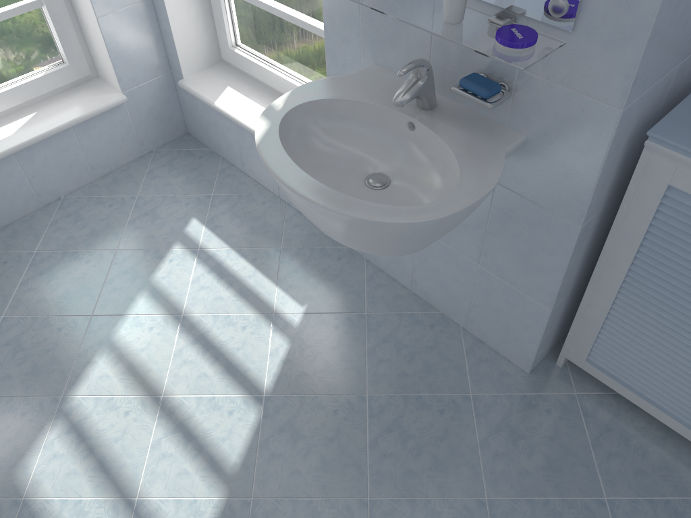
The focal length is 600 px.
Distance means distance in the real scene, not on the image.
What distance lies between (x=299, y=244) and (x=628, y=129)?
4.49ft

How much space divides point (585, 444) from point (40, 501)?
1.60m

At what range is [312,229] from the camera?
2460 mm

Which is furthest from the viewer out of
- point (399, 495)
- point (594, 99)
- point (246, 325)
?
point (246, 325)

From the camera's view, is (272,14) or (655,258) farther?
(272,14)

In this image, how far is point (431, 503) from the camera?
5.53 ft

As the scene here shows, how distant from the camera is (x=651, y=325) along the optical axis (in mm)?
1611

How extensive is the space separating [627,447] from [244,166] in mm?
1857

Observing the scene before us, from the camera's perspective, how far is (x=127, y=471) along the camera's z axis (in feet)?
5.83

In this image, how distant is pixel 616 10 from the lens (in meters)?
1.13

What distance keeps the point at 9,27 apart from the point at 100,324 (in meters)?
1.23

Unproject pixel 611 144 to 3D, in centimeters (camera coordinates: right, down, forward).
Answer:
(58, -25, 130)

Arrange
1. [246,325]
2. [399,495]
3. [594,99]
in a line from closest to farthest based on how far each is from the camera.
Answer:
1. [594,99]
2. [399,495]
3. [246,325]

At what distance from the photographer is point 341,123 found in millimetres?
1633

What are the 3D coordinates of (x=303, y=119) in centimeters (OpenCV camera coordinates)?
(-11, -37, 161)

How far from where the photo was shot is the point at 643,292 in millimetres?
1573

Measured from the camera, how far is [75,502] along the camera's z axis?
1719mm

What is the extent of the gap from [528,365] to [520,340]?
0.34 ft

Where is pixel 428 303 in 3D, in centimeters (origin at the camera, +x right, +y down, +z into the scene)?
(30, 16, 218)

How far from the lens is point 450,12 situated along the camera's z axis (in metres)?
1.26

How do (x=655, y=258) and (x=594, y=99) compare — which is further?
(x=655, y=258)

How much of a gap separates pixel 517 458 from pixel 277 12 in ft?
5.79

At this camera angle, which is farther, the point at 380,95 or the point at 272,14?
the point at 272,14
